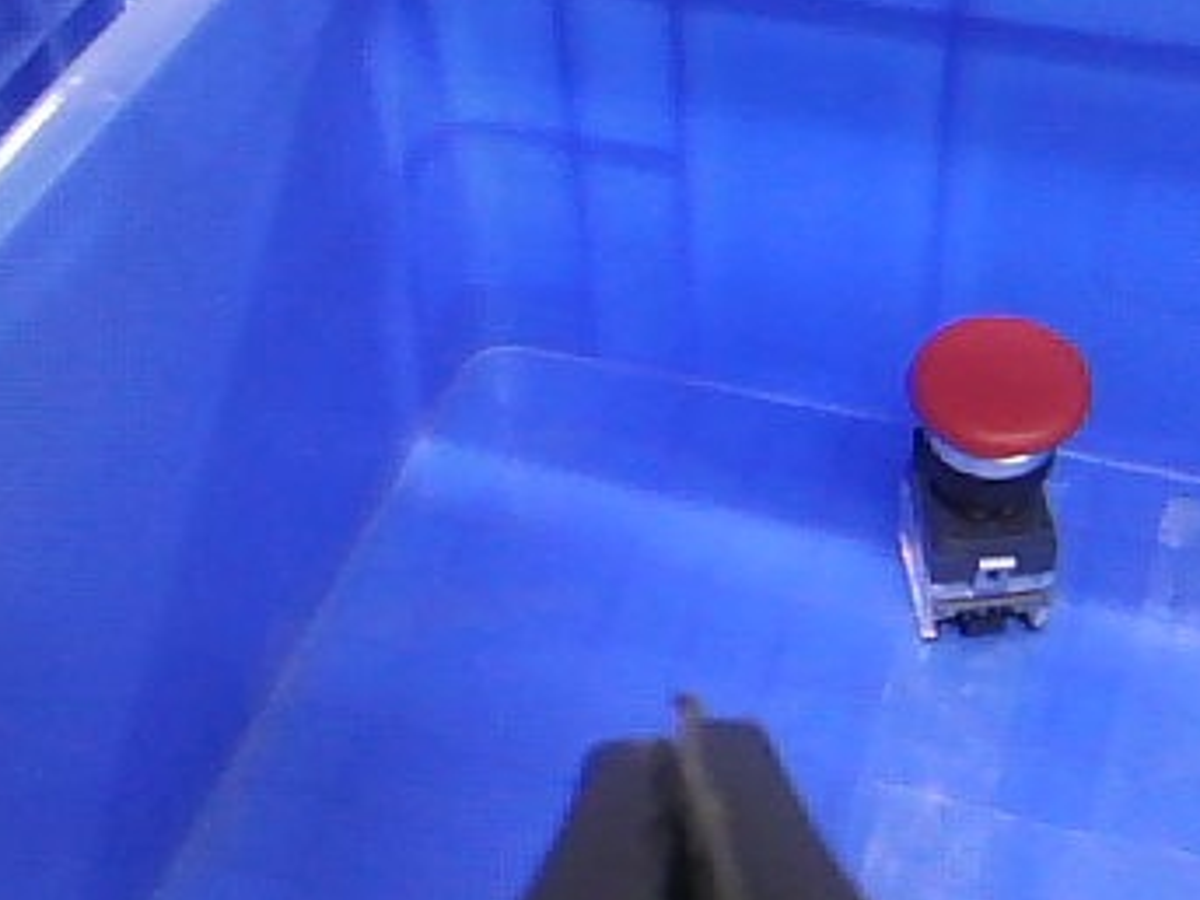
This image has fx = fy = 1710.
Q: Would you mind estimating how wide the red-capped button is? In centimetres, please.
A: 3.6
